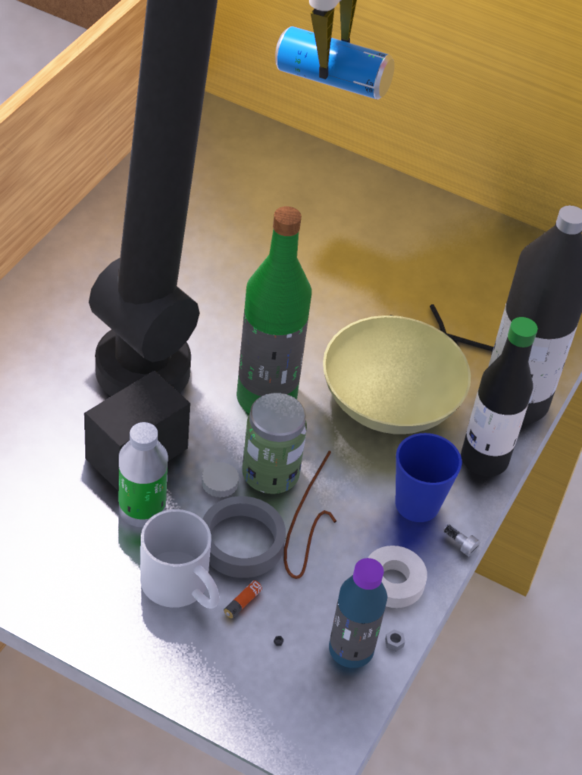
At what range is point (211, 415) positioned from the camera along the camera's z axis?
1.807 metres

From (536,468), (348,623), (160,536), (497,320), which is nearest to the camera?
(348,623)

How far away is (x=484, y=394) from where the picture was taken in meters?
1.694

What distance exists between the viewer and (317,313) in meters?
1.939

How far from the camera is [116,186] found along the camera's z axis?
206.9 cm

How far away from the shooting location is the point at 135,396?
5.593ft

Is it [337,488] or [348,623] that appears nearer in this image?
[348,623]

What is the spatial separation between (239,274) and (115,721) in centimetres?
85.9

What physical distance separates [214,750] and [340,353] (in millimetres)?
547

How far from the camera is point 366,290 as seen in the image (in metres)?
1.976

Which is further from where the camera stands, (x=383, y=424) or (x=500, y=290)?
(x=500, y=290)

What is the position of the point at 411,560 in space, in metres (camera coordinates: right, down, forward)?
(0.136, 0.196, 1.667)

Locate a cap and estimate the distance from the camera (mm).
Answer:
(220, 479), 1728 mm

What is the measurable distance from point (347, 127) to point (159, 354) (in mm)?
568

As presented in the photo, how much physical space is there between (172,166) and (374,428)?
0.414 metres

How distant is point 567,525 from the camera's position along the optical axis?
2.771 metres

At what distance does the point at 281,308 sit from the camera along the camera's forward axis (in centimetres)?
167.0

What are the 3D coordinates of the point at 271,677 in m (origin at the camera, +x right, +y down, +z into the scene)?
(-0.021, 0.310, 1.573)
